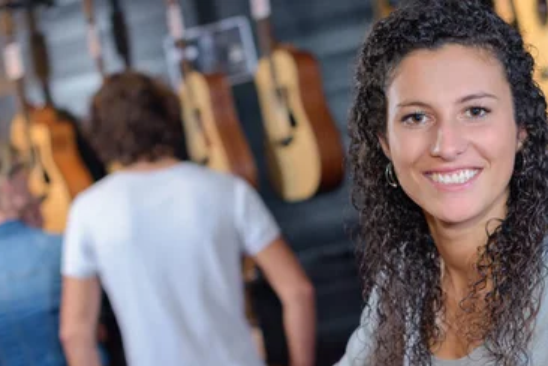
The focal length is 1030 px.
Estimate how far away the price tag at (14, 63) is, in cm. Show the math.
Edges: (10, 42), (16, 80)
True size ≈ 16.2 cm
Apparent size = √((16 − 10)² + (80 − 42)²) = 38 px
Depth = focal length × true size ÷ apparent size = 1030 × 16.2 ÷ 38 = 439.1 cm
